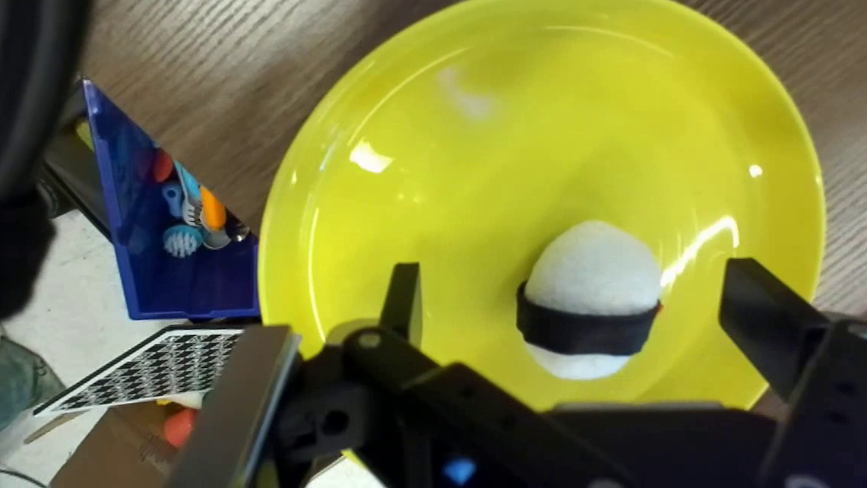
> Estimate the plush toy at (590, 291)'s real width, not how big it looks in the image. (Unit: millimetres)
A gripper closing on the plush toy at (590, 291) needs an opening of about 41 millimetres.
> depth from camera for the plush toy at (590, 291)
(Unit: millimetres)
The z-distance from the camera to the plush toy at (590, 291) is 165 millimetres.
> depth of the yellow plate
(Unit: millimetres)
The yellow plate has a depth from the camera of 177 millimetres.
